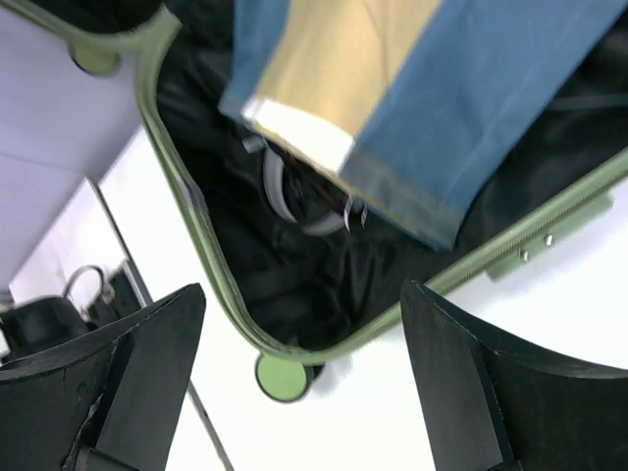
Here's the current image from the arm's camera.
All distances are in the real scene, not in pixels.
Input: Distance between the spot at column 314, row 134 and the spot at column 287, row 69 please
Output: 7.0 cm
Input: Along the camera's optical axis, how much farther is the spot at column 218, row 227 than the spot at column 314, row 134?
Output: 5.9 cm
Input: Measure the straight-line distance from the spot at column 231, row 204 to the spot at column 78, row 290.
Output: 37.0 cm
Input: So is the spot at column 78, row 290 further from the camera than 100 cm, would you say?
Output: Nope
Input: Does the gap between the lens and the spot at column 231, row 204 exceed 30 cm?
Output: Yep
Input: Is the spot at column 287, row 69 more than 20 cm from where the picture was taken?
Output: Yep
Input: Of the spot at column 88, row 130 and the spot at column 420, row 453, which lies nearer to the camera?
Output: The spot at column 420, row 453
